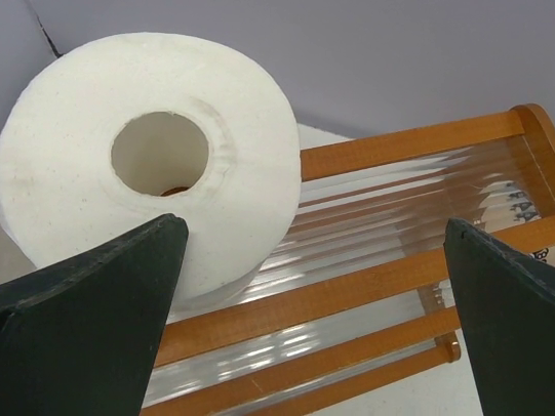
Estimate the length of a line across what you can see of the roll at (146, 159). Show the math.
True size ≈ 10.9 cm
Endpoints: (8, 119), (296, 204)
Apparent size = sqrt((296 - 8)^2 + (204 - 119)^2) = 300 px
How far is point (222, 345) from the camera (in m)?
0.237
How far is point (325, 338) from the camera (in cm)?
39.6
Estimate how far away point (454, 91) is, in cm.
51.2
